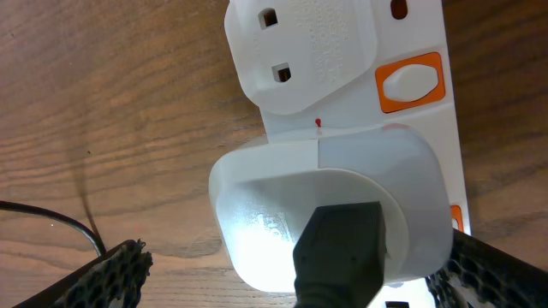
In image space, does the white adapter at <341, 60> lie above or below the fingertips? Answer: above
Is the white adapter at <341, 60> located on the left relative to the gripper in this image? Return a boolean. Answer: false
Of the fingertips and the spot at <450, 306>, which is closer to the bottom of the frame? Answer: the spot at <450, 306>
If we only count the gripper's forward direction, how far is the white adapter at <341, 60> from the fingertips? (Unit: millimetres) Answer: 21
